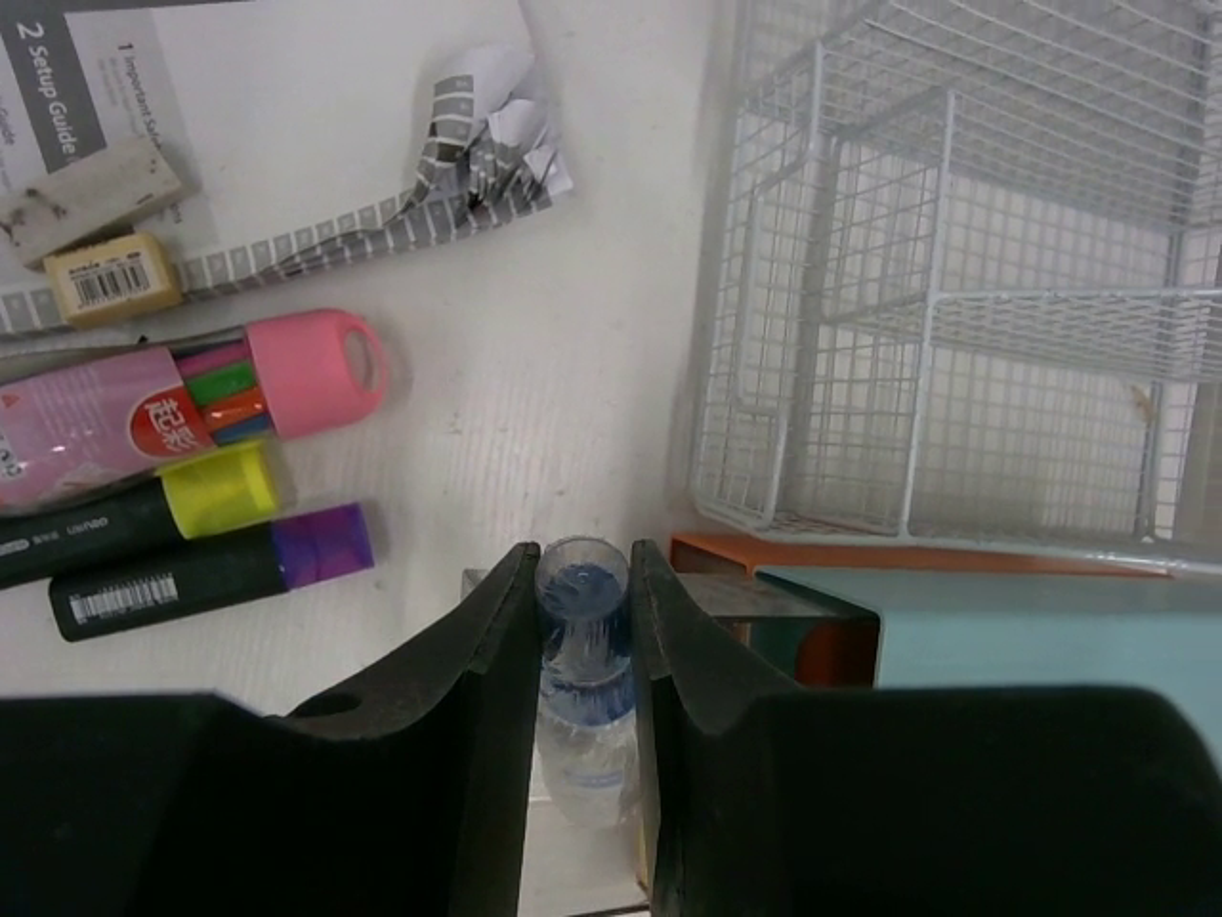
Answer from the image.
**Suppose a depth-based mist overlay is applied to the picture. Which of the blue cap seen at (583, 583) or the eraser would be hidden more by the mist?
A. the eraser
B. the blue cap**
A. the eraser

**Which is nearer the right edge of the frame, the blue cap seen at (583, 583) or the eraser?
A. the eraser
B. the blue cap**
B. the blue cap

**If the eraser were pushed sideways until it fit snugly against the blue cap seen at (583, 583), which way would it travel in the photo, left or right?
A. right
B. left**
A. right

